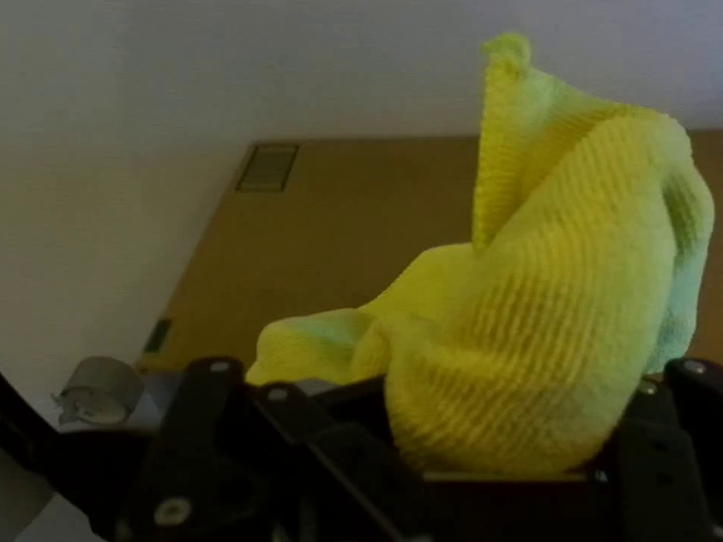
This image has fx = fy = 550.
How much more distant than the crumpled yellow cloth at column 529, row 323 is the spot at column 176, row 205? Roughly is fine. 45 cm
